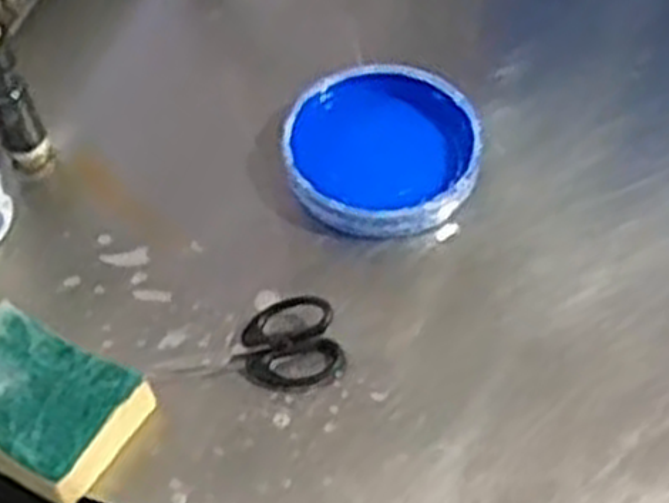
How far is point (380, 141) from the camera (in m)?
0.685
